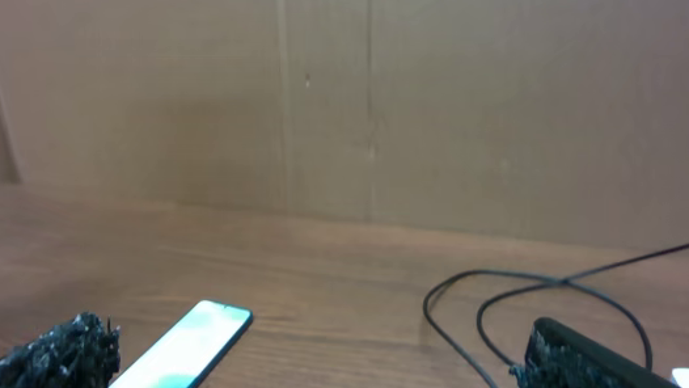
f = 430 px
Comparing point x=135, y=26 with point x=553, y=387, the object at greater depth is point x=135, y=26.
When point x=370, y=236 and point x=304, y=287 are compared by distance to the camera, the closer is point x=304, y=287.
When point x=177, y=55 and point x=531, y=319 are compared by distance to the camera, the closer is point x=531, y=319.
